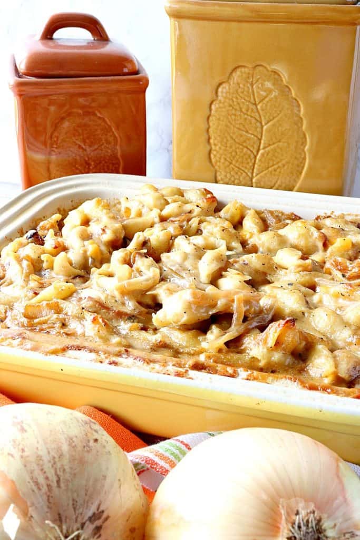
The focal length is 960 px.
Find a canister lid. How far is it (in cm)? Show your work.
Pixel: (75, 51)
Edge pixels: (17, 54), (135, 58)
Apparent size = √((135 - 17)² + (58 - 54)²) = 118 px
Actual size ≈ 10.2 cm
Distance from the camera = focal length × actual size / apparent size = 960 × 10.2 / 118 = 83.0 cm
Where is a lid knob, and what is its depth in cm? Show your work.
Pixel: (74, 23)
Edge pixels: (46, 23), (104, 28)
Apparent size = √((104 - 46)² + (28 - 23)²) = 58 px
Actual size ≈ 5.2 cm
Distance from the camera = focal length × actual size / apparent size = 960 × 5.2 / 58 = 86.1 cm
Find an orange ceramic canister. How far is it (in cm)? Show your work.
Pixel: (77, 104)
Edge pixels: (65, 13), (89, 172)
Apparent size = √((89 - 65)² + (172 - 13)²) = 161 px
Actual size ≈ 14.0 cm
Distance from the camera = focal length × actual size / apparent size = 960 × 14.0 / 161 = 83.5 cm
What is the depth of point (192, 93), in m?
0.823
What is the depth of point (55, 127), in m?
0.835
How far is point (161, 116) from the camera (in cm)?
99.9
